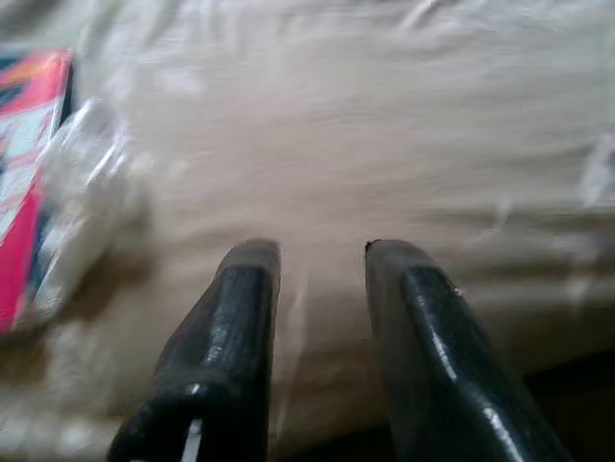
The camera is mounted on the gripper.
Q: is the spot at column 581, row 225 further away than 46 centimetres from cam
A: No
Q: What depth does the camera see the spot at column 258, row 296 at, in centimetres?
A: Approximately 6.6 centimetres.
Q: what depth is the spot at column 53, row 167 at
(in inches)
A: Maybe 9.3 inches.
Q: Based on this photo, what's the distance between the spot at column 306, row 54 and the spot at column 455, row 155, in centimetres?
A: Just about 14.9 centimetres.
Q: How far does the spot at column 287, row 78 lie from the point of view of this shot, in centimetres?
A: It's 30.4 centimetres away.
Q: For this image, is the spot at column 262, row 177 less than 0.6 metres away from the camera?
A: Yes
